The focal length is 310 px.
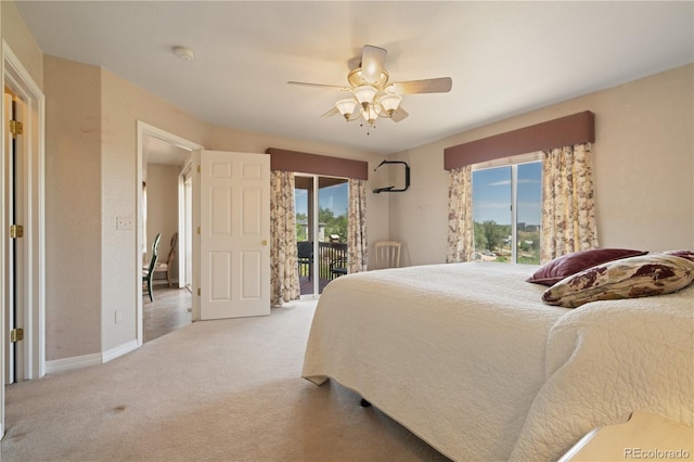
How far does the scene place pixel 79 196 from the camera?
7.99ft

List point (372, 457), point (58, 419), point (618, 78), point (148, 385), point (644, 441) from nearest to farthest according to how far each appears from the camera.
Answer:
point (644, 441), point (372, 457), point (58, 419), point (148, 385), point (618, 78)

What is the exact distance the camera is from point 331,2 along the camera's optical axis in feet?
5.75

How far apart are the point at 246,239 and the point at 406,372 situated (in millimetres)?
2898

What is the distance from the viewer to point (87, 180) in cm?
246

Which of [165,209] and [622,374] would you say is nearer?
[622,374]

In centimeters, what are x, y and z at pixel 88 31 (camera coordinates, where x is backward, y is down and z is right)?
(-204, -133, -173)

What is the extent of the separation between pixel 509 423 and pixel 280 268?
363cm

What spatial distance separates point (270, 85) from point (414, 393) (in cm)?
269

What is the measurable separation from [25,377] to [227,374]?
4.66ft

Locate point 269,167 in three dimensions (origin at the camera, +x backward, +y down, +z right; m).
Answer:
(-3.95, -0.82, -1.00)

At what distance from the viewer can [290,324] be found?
11.6 ft

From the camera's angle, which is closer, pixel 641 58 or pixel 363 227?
pixel 641 58

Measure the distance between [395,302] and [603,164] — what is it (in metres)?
2.69

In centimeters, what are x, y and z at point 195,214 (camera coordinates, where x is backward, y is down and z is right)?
(-369, -20, -183)

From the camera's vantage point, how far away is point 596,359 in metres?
0.87

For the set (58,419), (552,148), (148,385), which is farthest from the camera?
(552,148)

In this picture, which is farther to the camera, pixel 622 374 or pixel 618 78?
pixel 618 78

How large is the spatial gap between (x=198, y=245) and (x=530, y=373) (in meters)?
3.59

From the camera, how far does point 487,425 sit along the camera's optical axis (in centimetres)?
113

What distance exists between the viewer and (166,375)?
226 centimetres

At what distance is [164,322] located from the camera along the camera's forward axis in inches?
143

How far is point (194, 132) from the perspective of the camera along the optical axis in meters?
3.61
